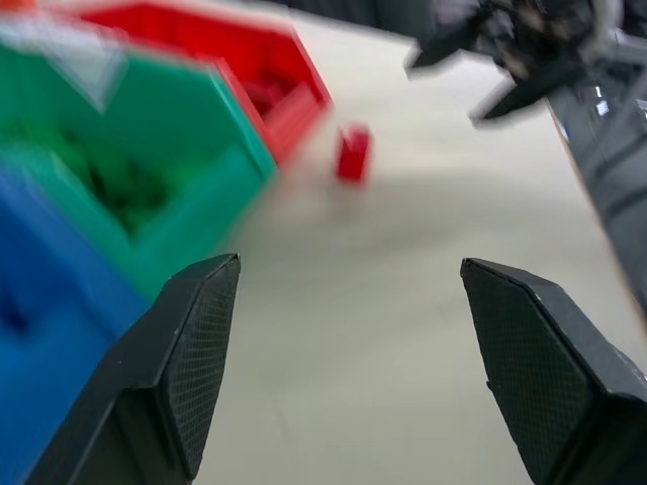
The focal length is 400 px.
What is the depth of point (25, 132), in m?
0.221
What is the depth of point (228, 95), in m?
0.214
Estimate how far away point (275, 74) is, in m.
0.318
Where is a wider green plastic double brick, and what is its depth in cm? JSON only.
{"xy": [154, 176], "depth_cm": 24.1}
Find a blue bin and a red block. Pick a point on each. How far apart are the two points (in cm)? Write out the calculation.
Blue bin: at (66, 305), depth ≈ 12.6 cm
Red block: at (354, 161), depth ≈ 27.6 cm
Difference across the image ≈ 12.9 cm
Depth difference = 27.6 - 12.6 = 15.0 cm
Straight-line distance = √(difference across the image² + depth difference²) = √(12.9² + 15.0²) = 19.8 cm
